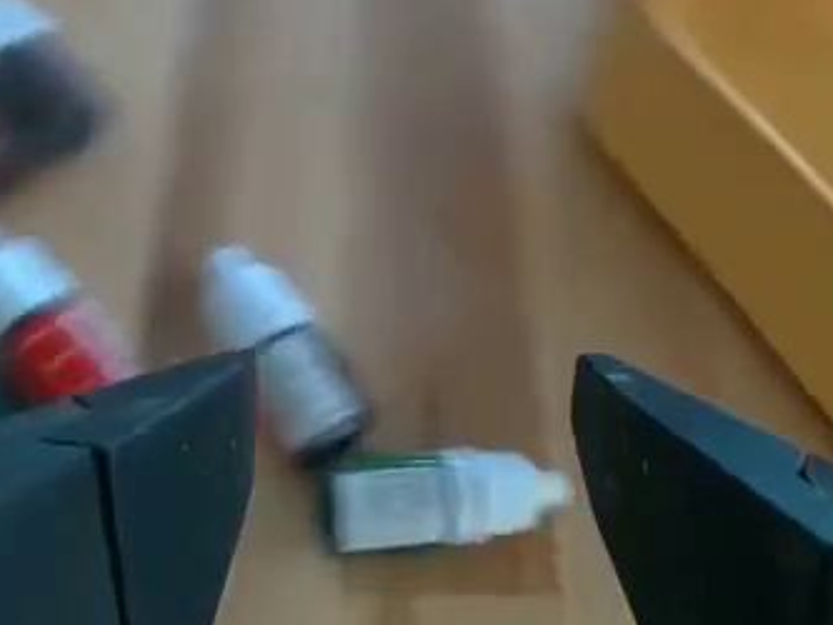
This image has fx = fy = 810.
1. Suppose the picture is rotated 270 degrees clockwise. Is the white cap at 253,306 then in the top or bottom half?
A. bottom B. top
A
2. Looking from the camera, where would a wedge on the white cap at 253,306 stop it from drifting sideways into the red bottle at 61,343, right or left?
A. left B. right
A
